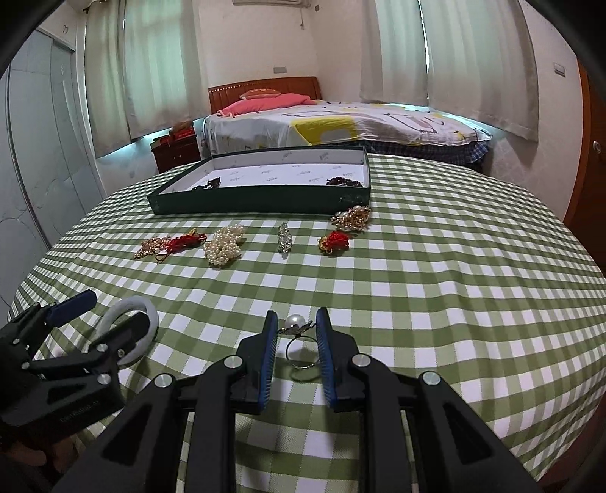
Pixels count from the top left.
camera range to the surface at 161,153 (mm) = 1771
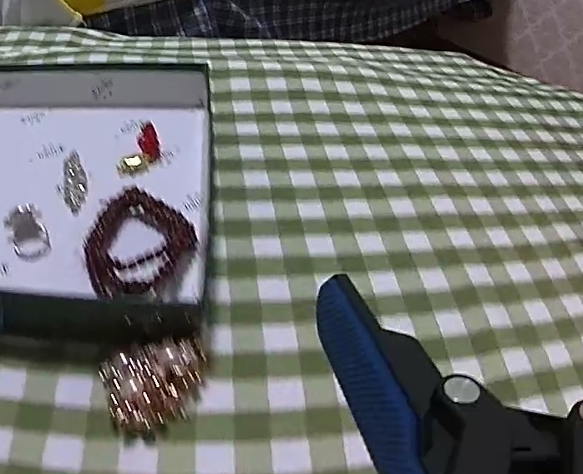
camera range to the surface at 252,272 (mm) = 253
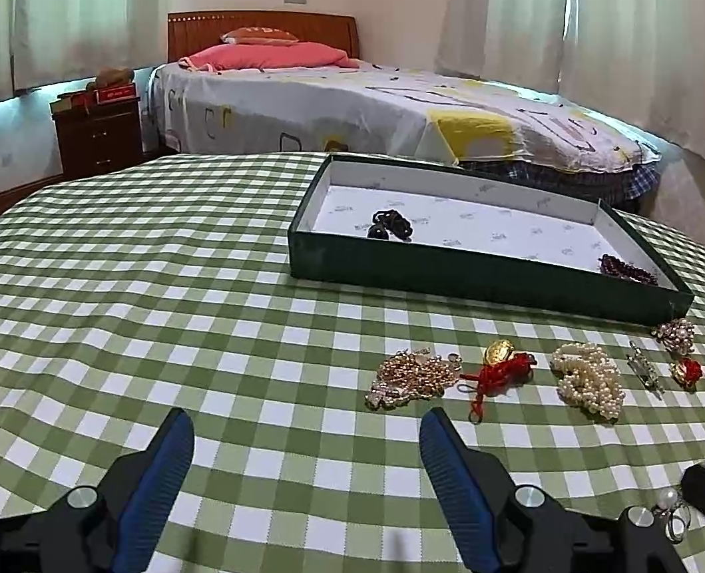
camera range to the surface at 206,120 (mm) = 1326
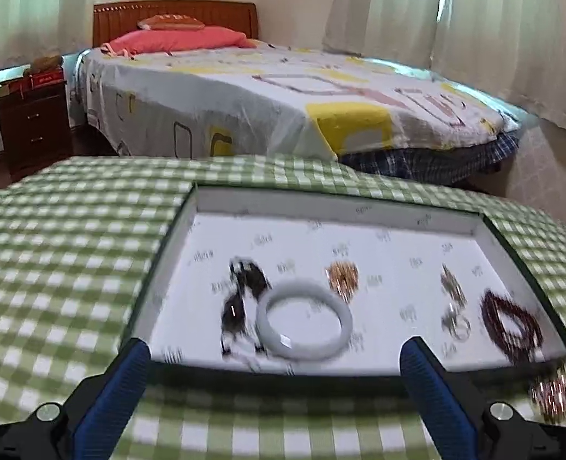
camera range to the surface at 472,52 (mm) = 1326
